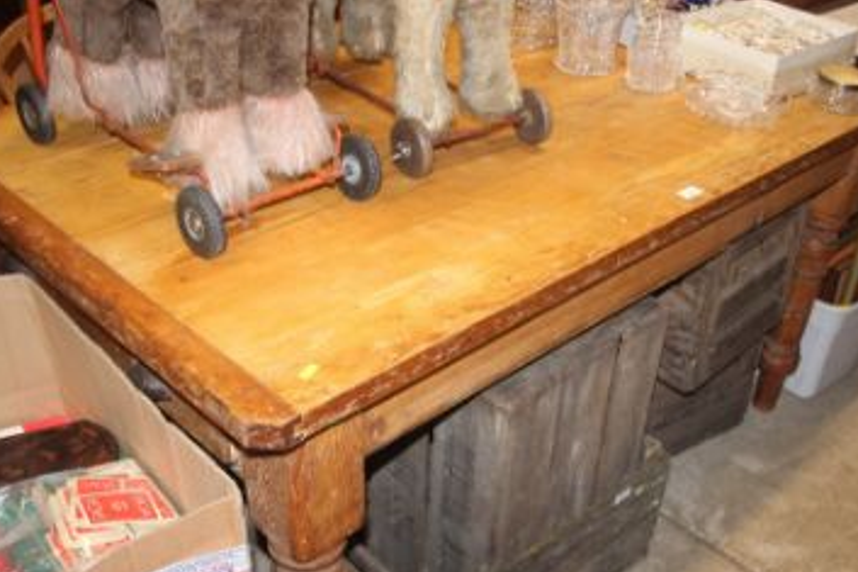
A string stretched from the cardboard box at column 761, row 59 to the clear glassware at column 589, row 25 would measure 0.34 m.
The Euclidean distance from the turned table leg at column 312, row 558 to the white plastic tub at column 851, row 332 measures 1.77 m.
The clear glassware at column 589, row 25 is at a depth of 2.93 m.
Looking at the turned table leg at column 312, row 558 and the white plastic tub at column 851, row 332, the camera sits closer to the turned table leg.
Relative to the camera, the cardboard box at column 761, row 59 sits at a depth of 2.86 m.
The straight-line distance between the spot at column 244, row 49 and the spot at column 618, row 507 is 1.11 m.
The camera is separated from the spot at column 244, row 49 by 2.28 m.
